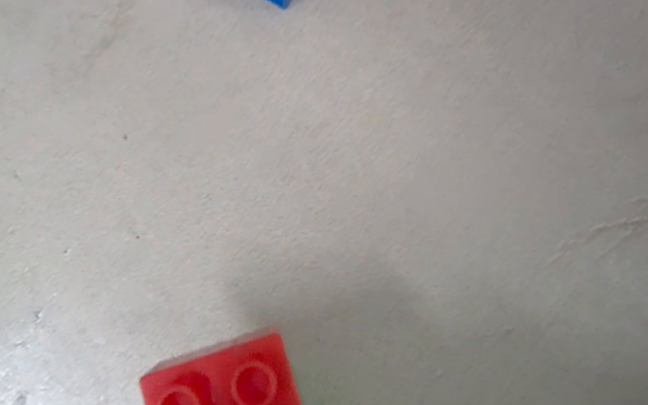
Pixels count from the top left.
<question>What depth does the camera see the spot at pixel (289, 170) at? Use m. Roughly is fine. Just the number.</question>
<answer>0.18</answer>
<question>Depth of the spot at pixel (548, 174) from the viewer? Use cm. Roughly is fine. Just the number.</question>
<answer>19</answer>
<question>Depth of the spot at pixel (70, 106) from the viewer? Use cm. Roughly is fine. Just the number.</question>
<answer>17</answer>
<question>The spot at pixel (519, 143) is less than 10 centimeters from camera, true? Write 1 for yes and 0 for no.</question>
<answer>0</answer>
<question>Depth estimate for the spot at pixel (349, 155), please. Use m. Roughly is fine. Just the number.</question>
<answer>0.18</answer>
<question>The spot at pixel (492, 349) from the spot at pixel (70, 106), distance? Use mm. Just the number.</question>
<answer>152</answer>
